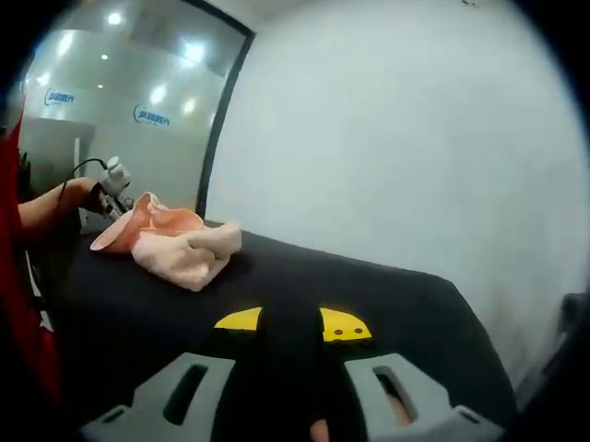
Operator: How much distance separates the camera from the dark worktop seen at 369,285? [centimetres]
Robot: Roughly 31.8 centimetres.
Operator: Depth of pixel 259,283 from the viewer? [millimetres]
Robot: The camera is 268 millimetres from pixel 259,283.
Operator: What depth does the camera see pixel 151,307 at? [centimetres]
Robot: Somewhere near 13.8 centimetres.
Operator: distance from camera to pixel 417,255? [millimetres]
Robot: Roughly 502 millimetres from the viewpoint.
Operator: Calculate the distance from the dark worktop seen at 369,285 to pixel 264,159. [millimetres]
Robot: They're about 733 millimetres apart.
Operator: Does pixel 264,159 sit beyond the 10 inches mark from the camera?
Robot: Yes
